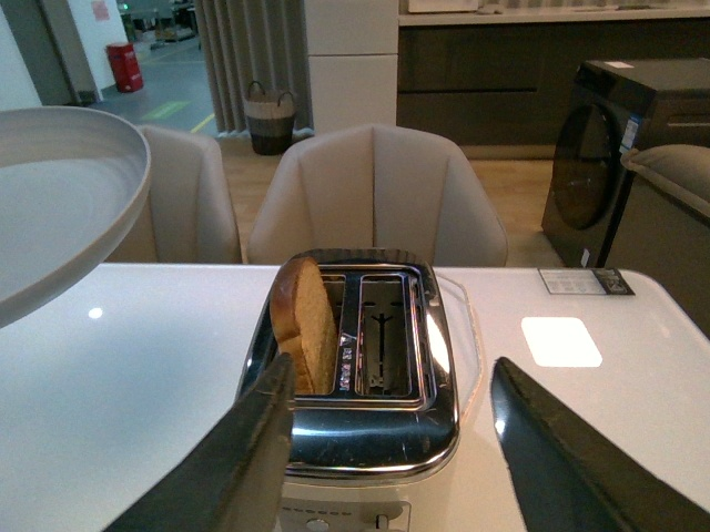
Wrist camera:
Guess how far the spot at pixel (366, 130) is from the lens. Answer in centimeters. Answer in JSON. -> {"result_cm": 89.7}
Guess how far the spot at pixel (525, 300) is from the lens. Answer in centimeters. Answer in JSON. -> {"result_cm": 68.4}
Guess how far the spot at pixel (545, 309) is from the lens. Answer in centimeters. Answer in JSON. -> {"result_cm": 66.5}
